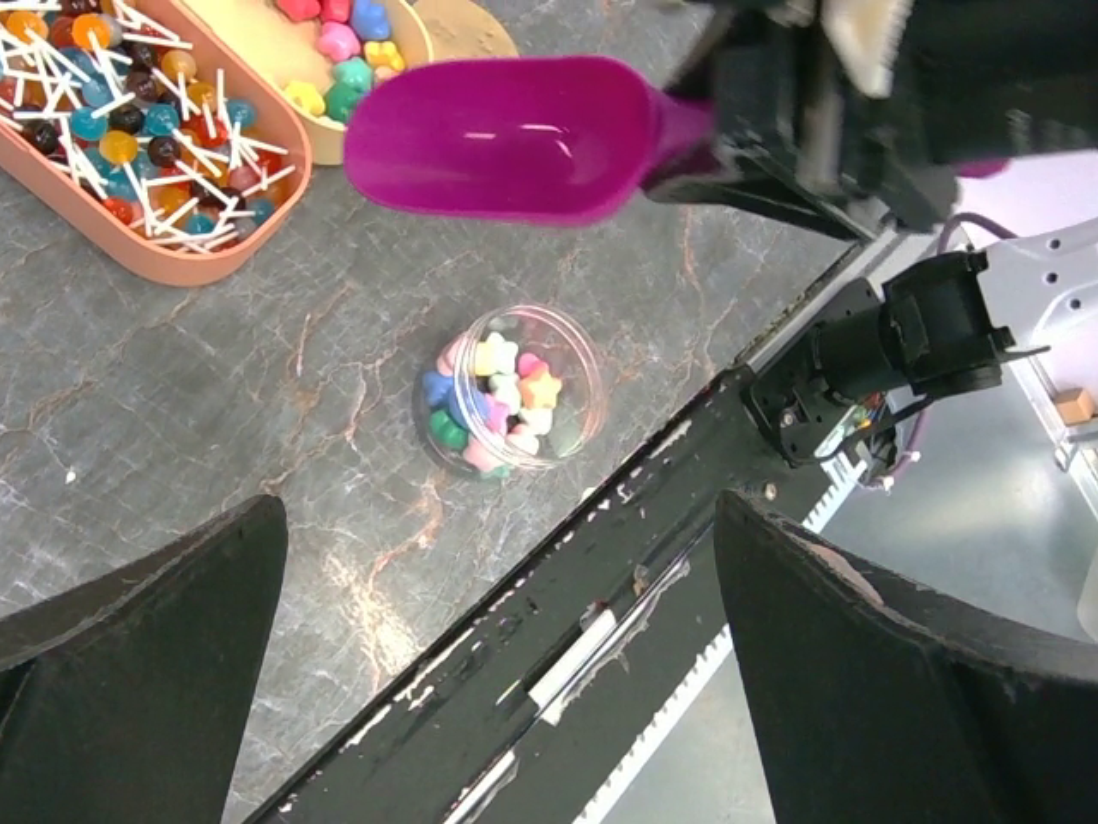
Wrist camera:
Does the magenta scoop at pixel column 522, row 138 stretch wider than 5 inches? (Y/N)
N
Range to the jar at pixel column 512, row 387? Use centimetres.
Estimated at 40.4 centimetres.
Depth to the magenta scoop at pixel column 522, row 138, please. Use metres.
That's 0.276 metres.
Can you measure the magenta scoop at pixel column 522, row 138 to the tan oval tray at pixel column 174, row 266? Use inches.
roughly 6.2 inches
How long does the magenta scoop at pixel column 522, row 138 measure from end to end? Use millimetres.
It comes to about 131 millimetres.
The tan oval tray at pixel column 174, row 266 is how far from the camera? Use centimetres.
The depth is 31.5 centimetres.
